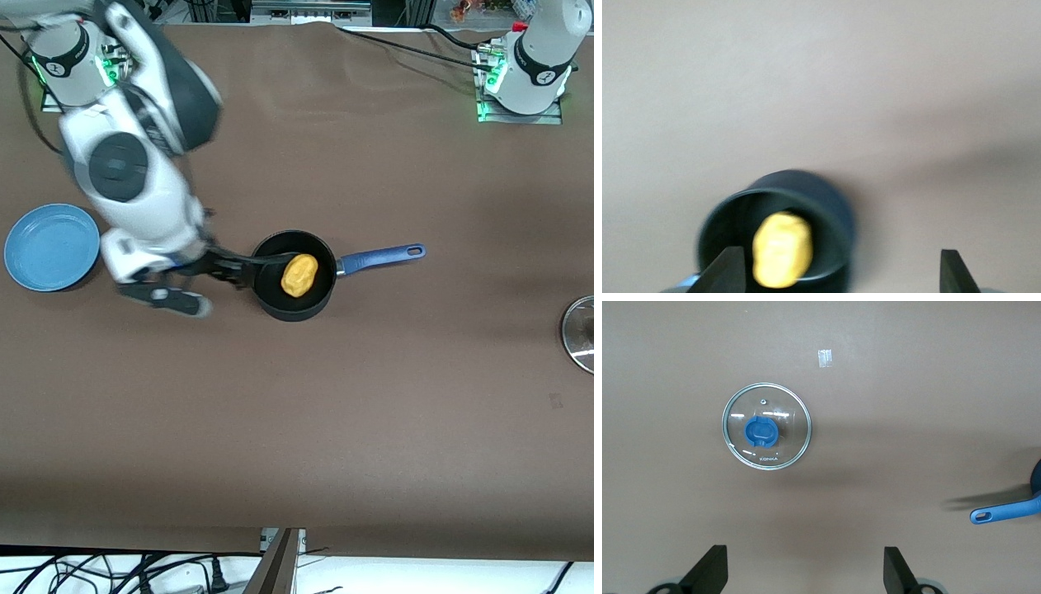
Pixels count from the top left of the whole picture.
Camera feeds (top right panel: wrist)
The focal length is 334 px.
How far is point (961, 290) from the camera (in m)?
0.115
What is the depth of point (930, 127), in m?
0.392
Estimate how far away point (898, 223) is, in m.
0.418
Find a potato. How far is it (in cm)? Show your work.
Position in the image: (782, 250)
Opposite edges: (782, 211), (782, 288)
Size in the image = 288 - 211 = 77 px
Physical size ~ 8.1 cm
Depth = focal length * physical size / size in the image = 334 * 8.1 / 77 = 35.1 cm
